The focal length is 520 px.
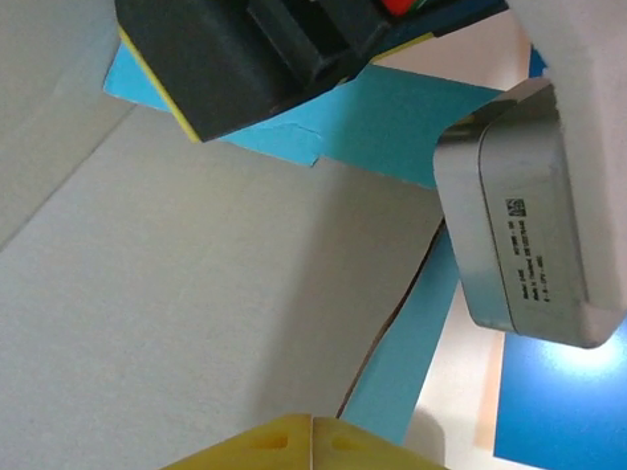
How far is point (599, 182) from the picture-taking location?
8.0 cm

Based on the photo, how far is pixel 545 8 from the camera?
71 mm

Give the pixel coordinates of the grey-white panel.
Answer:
(147, 310)

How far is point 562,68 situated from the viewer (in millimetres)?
75

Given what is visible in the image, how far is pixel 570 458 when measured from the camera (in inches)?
15.79

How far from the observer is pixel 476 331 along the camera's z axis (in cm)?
42.2

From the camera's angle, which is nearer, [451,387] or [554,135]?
[554,135]

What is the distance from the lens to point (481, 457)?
43.2 centimetres

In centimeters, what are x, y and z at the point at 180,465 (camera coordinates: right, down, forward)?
(-1.9, 3.2, 7.1)

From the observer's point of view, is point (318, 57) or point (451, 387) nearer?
point (318, 57)

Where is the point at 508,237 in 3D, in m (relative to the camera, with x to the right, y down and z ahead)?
(0.037, 0.001, 0.100)

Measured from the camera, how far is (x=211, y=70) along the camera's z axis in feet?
0.35

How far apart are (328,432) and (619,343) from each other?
1.223 feet

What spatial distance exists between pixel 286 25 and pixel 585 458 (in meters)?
0.43

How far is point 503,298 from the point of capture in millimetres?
109

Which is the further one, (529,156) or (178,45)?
(178,45)

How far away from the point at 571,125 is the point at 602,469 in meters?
0.41

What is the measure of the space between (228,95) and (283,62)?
1.5 cm
